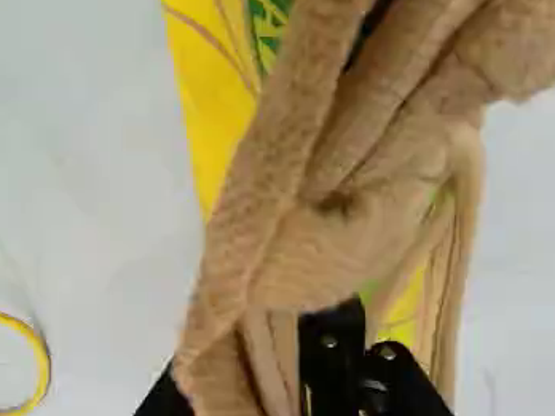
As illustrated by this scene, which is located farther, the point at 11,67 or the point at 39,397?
the point at 39,397

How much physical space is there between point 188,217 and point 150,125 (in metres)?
0.093

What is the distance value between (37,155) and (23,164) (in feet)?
0.072

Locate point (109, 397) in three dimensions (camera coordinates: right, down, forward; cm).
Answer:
(-20.3, 22.9, 47.6)

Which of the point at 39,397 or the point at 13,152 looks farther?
the point at 39,397

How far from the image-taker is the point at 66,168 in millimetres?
384

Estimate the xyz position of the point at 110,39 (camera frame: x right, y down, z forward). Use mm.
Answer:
(-145, -148, 332)

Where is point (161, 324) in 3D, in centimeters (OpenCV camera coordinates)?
(-12.5, 12.6, 42.4)

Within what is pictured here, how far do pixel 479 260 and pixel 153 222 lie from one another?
1.002 feet

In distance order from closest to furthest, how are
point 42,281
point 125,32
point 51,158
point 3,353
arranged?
point 125,32
point 51,158
point 42,281
point 3,353

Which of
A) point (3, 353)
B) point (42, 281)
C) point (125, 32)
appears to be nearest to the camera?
point (125, 32)

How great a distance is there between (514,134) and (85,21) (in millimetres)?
372

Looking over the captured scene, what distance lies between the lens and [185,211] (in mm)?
372

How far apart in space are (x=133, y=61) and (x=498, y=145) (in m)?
0.316

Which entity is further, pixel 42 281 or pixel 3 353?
pixel 3 353

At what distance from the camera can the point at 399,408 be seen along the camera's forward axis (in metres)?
0.116

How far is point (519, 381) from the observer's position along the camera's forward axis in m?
0.358

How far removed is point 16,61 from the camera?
35.7 centimetres

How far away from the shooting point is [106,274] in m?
0.417

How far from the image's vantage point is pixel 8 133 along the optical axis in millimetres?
384

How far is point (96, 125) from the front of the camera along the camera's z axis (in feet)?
1.186

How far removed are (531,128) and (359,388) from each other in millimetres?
268

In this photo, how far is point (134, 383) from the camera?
460 mm
